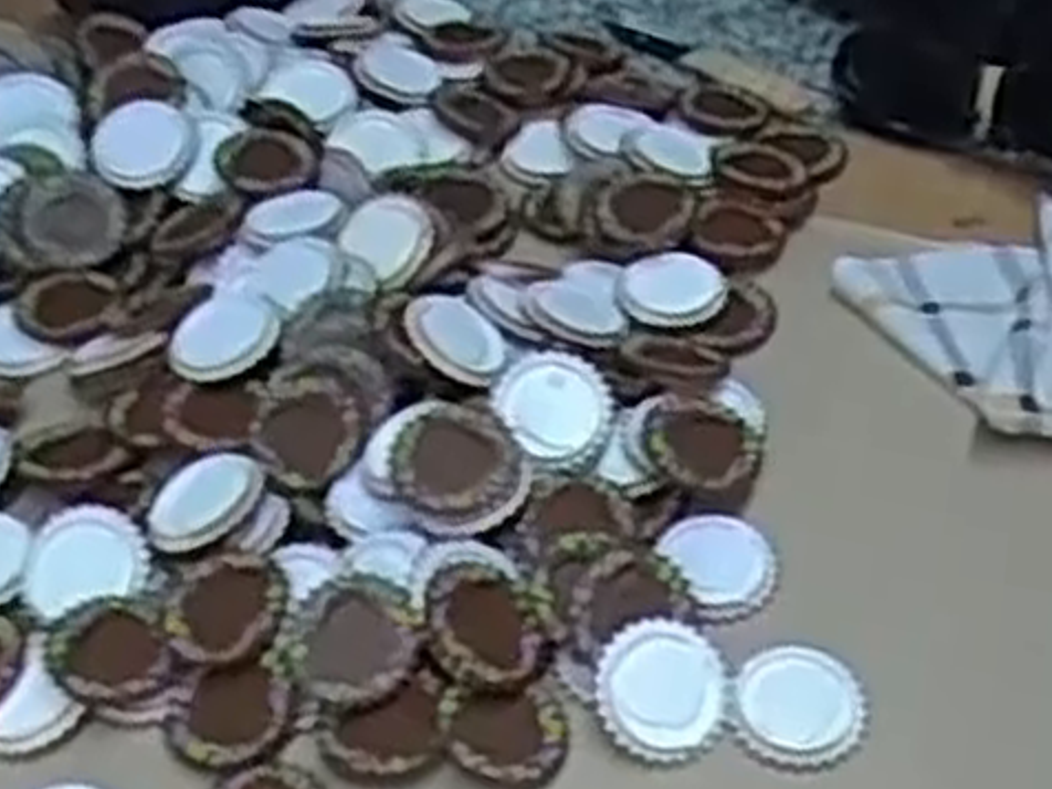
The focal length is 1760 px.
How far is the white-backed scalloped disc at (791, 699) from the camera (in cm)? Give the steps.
Opposite edges: (730, 708), (867, 708)
Actual size ≈ 2.9 cm
Size in the image = 867 - 730 = 137 px
Depth = focal length × actual size / size in the image = 1760 × 2.9 / 137 = 37.3 cm
